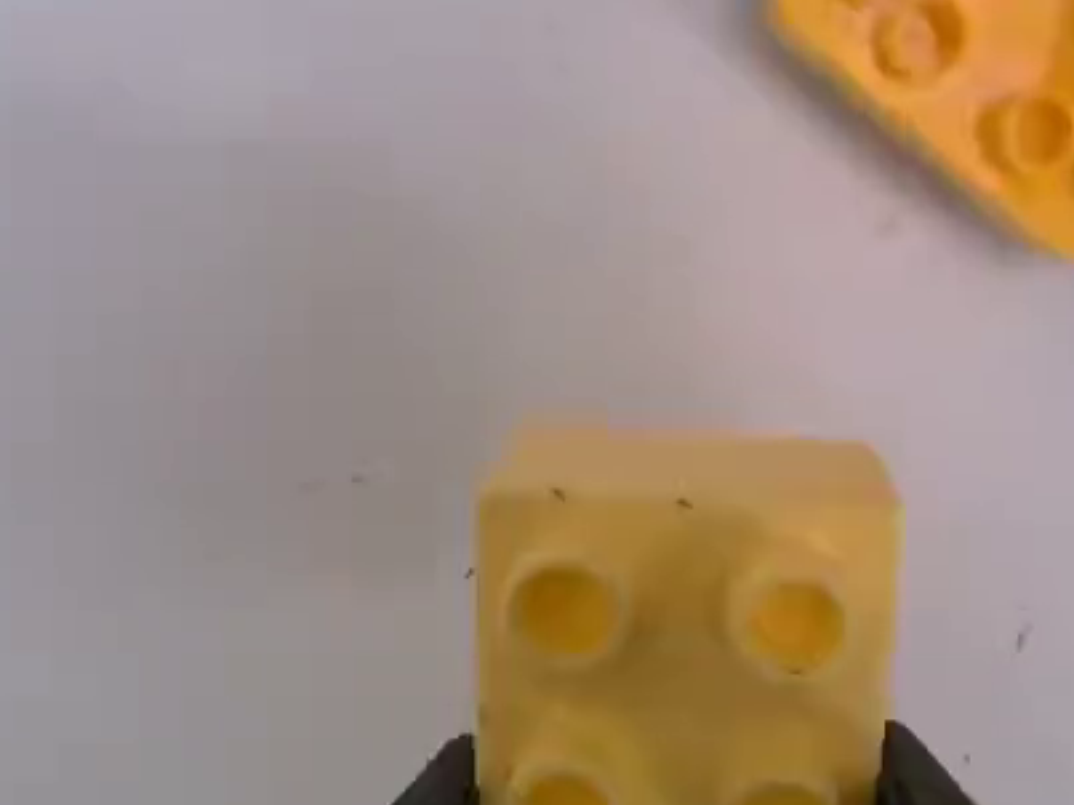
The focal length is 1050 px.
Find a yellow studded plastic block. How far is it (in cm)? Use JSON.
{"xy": [688, 590], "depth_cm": 7.8}
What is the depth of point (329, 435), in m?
0.141
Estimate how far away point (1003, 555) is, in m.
0.149
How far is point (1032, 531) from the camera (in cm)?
14.9
